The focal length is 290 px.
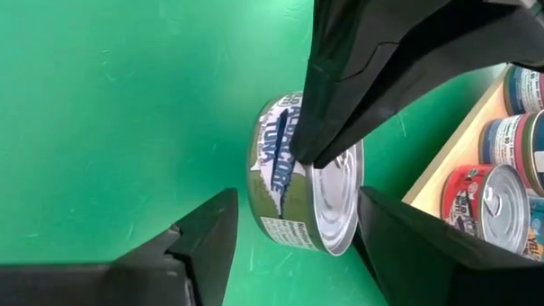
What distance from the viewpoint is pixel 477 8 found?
0.076m

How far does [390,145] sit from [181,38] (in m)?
0.214

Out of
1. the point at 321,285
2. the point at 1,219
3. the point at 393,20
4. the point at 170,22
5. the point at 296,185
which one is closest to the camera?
the point at 393,20

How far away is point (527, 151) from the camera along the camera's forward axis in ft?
0.831

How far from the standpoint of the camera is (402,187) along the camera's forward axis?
0.294 meters

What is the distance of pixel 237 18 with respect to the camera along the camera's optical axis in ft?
0.709

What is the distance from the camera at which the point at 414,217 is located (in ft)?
0.257

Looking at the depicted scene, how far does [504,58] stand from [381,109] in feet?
0.119

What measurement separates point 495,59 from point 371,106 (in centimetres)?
3.7

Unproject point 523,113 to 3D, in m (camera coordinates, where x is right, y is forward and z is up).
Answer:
(0.264, 0.305, 0.041)

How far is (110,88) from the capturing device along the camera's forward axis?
17.2cm

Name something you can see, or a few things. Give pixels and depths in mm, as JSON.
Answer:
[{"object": "blue-and-green side label", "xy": [279, 169], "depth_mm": 118}]

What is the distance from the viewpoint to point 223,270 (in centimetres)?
8.4

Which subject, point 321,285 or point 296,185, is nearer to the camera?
point 296,185

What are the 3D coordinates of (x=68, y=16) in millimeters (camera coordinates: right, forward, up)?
(-116, 163, 78)

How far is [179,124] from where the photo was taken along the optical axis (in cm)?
19.0

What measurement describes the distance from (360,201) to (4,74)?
0.605ft

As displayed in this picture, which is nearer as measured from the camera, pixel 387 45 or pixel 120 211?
pixel 387 45
